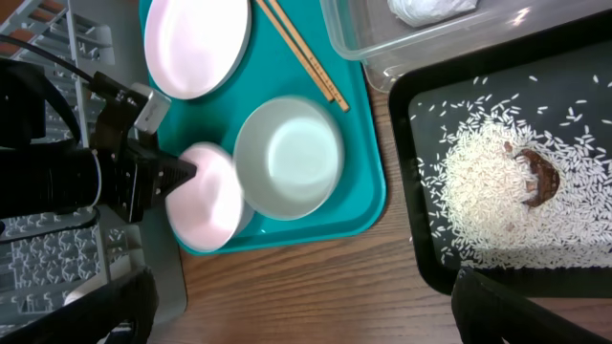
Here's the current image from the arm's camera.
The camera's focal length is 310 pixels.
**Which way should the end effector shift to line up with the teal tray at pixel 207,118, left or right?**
Hmm, left.

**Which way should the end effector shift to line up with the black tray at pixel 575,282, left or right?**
Hmm, right.

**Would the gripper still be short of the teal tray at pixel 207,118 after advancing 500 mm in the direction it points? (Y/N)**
N.

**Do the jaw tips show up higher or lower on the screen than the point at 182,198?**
In the camera image, the jaw tips appear lower than the point at 182,198.

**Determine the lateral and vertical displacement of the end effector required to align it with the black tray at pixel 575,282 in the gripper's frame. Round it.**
Move the gripper 21 cm right and 10 cm down.

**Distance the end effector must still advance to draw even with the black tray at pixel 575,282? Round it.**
The black tray at pixel 575,282 is 11 cm ahead.

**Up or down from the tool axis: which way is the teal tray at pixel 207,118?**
For pointing at the teal tray at pixel 207,118, the required vertical shift in the end effector's frame is down.

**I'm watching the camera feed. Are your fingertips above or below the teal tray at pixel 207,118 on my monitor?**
The fingertips appear below the teal tray at pixel 207,118 in the camera image.

